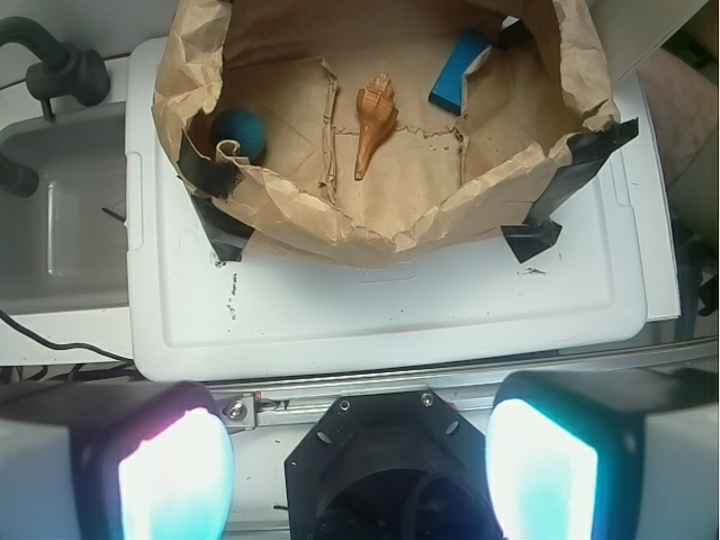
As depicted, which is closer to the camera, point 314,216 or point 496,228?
point 314,216

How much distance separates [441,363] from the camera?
28.3cm

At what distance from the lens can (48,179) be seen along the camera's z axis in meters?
0.378

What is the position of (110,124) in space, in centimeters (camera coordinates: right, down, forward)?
(-21.6, -14.1, 33.2)

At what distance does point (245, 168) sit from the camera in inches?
6.41

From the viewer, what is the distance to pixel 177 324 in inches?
11.39

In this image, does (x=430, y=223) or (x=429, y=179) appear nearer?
(x=430, y=223)

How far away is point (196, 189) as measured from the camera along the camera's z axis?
18.3cm

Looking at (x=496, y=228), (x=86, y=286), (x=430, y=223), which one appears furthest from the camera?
(x=86, y=286)

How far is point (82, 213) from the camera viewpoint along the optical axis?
0.382 metres

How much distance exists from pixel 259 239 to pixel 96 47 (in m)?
0.272

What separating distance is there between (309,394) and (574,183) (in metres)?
0.220

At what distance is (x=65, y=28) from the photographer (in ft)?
0.925

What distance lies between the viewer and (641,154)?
0.971 ft

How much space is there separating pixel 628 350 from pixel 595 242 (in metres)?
0.091

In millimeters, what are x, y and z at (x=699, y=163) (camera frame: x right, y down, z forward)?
(395, -124, 366)

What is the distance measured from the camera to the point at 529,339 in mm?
282

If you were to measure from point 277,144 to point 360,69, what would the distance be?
0.094 metres

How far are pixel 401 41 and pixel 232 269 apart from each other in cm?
23.3

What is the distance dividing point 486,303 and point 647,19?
9.35 inches

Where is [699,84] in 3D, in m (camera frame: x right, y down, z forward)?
(0.407, -0.217, 0.363)

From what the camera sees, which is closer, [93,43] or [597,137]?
[597,137]

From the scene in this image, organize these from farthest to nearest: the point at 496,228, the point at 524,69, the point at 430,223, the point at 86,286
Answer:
the point at 86,286 → the point at 524,69 → the point at 496,228 → the point at 430,223
